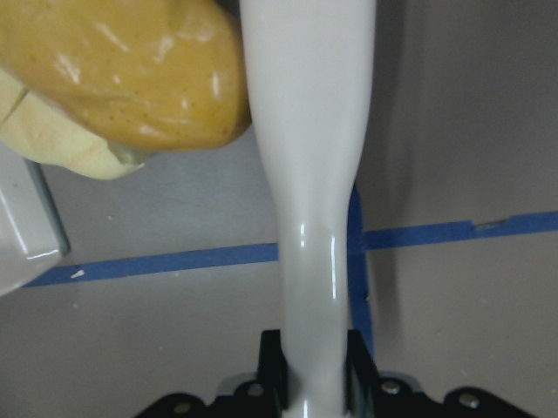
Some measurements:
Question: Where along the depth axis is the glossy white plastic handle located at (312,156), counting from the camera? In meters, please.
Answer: About 0.121 meters.

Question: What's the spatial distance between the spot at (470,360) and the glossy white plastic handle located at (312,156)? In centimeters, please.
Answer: About 15.8 centimeters.

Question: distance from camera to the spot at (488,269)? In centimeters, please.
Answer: About 19.1 centimeters.

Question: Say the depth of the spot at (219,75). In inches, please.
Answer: About 5.0 inches.

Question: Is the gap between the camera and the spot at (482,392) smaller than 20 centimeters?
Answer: Yes.

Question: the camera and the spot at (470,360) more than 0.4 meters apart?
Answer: No.

